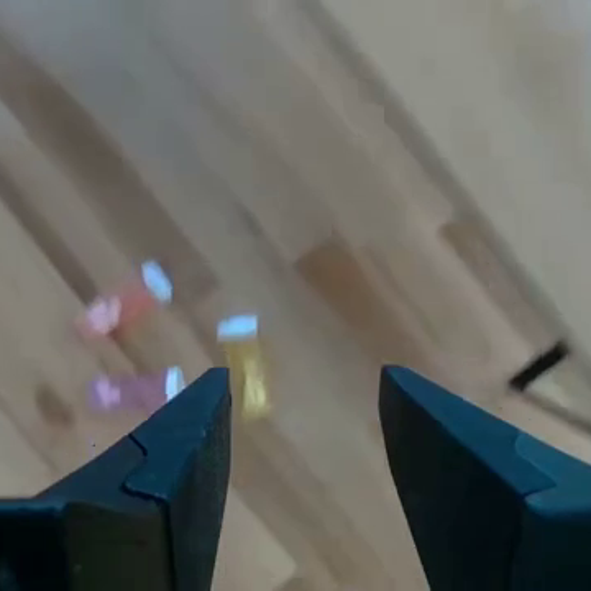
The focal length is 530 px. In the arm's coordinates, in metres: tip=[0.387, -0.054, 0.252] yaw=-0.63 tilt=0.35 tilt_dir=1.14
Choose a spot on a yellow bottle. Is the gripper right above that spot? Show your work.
Yellow bottle: at (245, 370)
Spot straight below the gripper: (306, 314)
Gap right in the image ≈ -0.042 m
Gap up in the image ≈ -0.039 m
Image right, in the arm's axes = (cos(yaw), sin(yaw)) = (cos(-0.63), sin(-0.63)) = (0.808, -0.589)
Image up, in the arm's axes = (-sin(yaw), cos(yaw)) = (0.589, 0.808)
Move = gap right · image right + gap up · image up = -0.042 · (0.808, -0.589) + (-0.039) · (0.589, 0.808) = (-0.057, -0.007) m
Goal = tip + move = (0.387, -0.054) + (-0.057, -0.007) = (0.330, -0.061) m
Length of the move = √((-0.057)² + (-0.007)²) = 0.057 m
Lined up (within 0.02 m)? 0.057 ≥ 0.02, so no
